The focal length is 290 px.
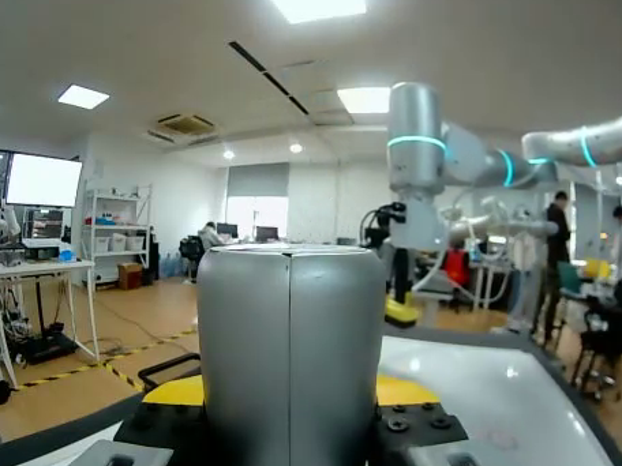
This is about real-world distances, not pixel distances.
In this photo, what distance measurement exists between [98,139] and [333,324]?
17.429 ft

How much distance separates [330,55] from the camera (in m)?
2.29

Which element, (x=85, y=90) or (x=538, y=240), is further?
(x=85, y=90)

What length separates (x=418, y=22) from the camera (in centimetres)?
165.6

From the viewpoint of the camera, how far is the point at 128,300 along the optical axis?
3.15 metres

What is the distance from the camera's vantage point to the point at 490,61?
189.1 centimetres

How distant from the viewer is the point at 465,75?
2.23m

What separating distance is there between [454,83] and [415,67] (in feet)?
1.64

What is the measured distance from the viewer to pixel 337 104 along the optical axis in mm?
3340

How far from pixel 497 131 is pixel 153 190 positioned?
224.13 inches

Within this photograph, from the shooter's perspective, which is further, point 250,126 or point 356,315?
point 250,126

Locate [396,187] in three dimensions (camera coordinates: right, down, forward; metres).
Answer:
(0.135, -0.073, 0.441)

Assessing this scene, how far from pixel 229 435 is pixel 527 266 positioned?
235.2 cm

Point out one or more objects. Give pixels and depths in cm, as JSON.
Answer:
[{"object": "probe", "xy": [289, 382], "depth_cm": 6.1}]

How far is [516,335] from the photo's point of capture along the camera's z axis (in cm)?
62.2

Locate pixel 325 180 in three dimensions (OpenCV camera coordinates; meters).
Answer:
(0.265, -0.962, 5.232)

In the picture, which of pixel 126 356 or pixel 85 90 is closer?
pixel 126 356

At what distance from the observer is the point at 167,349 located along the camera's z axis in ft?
6.54
